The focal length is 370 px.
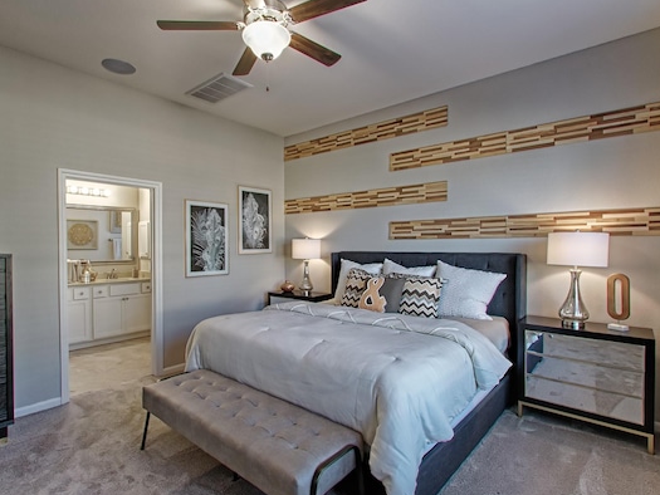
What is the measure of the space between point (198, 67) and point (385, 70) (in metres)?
1.69

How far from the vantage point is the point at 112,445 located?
247cm

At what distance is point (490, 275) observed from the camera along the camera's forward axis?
337 cm

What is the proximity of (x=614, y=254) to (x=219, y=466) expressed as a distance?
3.30 meters

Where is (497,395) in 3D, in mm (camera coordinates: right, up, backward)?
(1230, -1099, -2875)

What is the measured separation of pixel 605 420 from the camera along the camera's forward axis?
9.13 feet

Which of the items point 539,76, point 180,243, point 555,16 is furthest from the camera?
point 180,243

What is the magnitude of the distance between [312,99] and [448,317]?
2.63 m

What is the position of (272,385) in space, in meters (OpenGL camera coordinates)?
(-0.36, -0.84, -2.27)

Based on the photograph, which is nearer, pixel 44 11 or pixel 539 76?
pixel 44 11

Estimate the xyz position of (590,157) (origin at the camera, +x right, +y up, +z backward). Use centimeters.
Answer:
(210, 73, -322)

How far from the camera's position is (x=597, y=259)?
286 cm

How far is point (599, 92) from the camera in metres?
3.19

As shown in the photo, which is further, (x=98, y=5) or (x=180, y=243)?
(x=180, y=243)

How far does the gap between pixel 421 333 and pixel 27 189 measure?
132 inches

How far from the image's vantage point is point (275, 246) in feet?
17.4

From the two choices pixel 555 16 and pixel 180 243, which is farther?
pixel 180 243

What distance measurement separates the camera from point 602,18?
9.18 ft

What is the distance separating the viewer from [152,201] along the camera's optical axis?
3904 millimetres

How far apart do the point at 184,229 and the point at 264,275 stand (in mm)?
1368

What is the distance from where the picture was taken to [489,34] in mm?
2945

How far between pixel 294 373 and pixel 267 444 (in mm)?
490

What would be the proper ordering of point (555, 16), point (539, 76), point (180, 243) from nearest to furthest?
point (555, 16) → point (539, 76) → point (180, 243)
